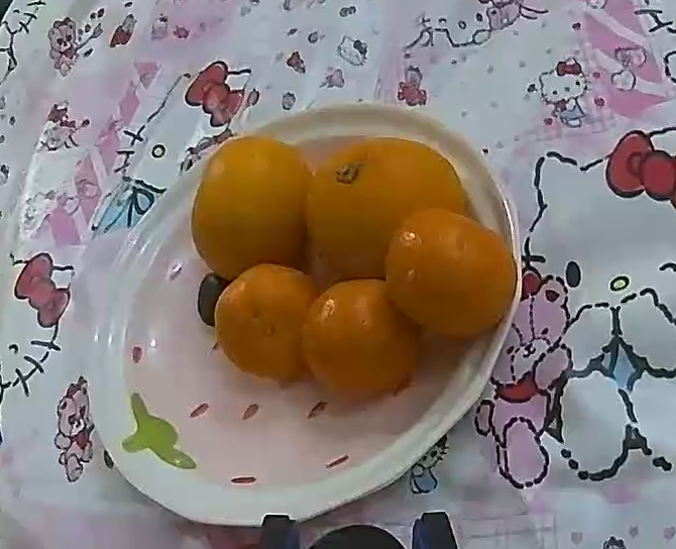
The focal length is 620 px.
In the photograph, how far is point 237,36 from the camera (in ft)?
1.328

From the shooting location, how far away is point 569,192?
22.9cm

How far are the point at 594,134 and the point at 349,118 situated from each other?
0.113m

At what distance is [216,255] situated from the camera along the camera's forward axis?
25.9cm

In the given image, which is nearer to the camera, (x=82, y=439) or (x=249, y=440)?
(x=249, y=440)

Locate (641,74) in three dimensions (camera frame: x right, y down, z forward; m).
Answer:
(0.127, -0.091, 0.236)

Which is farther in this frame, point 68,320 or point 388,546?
point 68,320

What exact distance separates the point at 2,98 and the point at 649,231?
0.494m

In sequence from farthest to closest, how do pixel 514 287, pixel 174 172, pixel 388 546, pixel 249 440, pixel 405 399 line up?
pixel 174 172 → pixel 249 440 → pixel 405 399 → pixel 514 287 → pixel 388 546

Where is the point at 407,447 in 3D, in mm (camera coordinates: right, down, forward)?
(22, 55, 194)

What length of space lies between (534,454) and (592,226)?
0.290ft

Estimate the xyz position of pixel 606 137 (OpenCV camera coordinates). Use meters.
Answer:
(0.106, -0.058, 0.230)

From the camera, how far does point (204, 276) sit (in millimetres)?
303

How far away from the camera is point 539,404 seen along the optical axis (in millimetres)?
190

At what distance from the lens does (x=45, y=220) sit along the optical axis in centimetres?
36.3

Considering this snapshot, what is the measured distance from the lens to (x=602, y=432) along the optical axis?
0.174m

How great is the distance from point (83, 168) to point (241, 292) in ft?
0.701

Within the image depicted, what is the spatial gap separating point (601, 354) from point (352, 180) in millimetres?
106

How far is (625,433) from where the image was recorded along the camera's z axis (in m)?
0.171

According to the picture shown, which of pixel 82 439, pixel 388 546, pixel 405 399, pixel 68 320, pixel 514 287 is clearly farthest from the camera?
pixel 68 320

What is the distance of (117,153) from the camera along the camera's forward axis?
1.266 feet

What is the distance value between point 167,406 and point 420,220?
14.2 centimetres

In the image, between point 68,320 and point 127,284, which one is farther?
point 68,320
